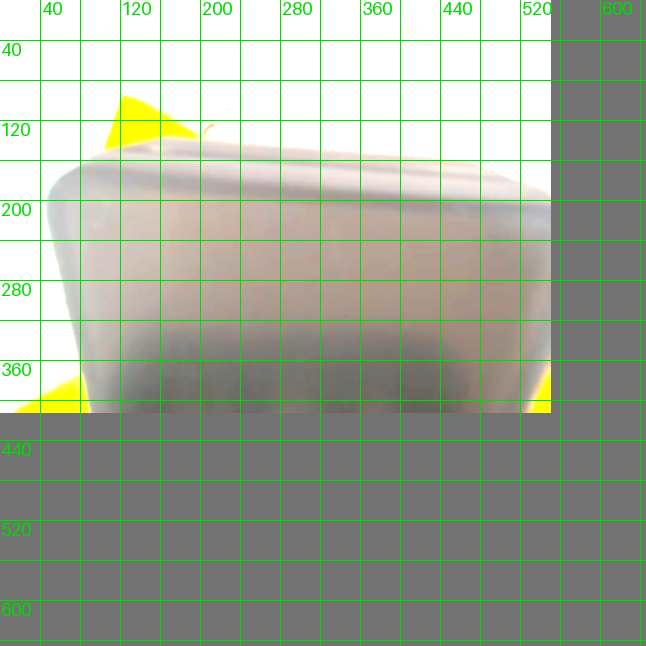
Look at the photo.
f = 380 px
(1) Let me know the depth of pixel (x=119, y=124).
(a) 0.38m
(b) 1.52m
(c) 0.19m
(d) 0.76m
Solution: c
